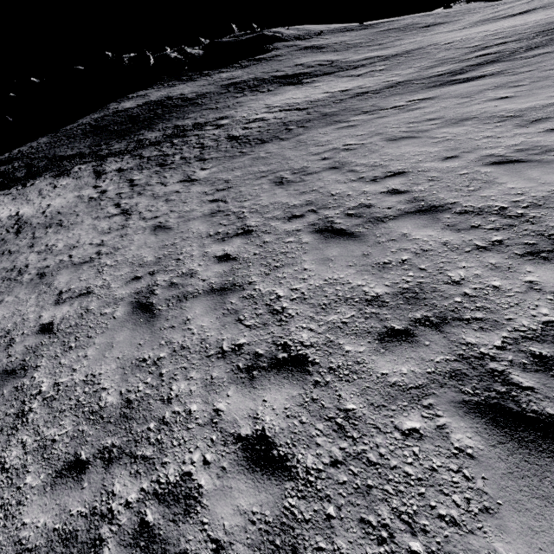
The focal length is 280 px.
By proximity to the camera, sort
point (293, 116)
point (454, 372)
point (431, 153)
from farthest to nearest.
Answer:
point (293, 116) > point (431, 153) > point (454, 372)

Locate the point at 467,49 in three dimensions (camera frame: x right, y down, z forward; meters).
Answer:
(14.15, -16.84, 20.53)

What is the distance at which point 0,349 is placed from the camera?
19.1 ft

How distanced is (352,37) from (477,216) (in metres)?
60.6

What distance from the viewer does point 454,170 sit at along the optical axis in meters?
6.30

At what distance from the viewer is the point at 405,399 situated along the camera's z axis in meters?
2.78

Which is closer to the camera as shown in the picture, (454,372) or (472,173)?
(454,372)

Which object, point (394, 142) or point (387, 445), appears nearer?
point (387, 445)

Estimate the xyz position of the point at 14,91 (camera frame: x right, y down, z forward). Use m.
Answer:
(-57.77, -40.83, 60.91)

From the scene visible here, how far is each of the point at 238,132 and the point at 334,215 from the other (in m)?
14.5

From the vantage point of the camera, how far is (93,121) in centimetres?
3572

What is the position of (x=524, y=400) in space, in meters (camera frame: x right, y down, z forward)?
(2.22, 1.11, 2.49)

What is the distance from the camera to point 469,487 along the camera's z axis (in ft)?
7.04

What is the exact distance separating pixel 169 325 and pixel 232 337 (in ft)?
4.50

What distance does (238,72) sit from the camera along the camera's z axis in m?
41.5

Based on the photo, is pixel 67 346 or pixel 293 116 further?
pixel 293 116

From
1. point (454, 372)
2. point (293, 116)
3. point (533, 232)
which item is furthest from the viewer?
point (293, 116)

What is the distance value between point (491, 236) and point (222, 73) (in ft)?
172

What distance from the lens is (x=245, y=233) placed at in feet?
22.4

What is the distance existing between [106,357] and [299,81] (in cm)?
3325

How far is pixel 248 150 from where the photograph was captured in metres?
14.1

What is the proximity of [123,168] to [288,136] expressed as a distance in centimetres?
1237

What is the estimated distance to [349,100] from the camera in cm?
1706
